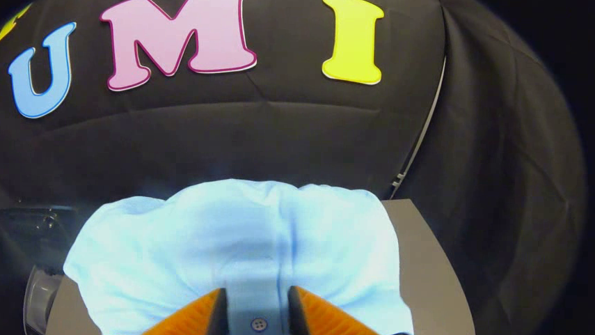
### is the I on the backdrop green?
No, the I is yellow.

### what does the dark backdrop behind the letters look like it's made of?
black fabric

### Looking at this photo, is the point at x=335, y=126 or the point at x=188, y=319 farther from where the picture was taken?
point at x=335, y=126

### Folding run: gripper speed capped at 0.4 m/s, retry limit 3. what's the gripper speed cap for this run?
The gripper speed is capped at 0.4 m/s.

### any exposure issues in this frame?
The pale blue cloth is very bright and looks washed out in places.

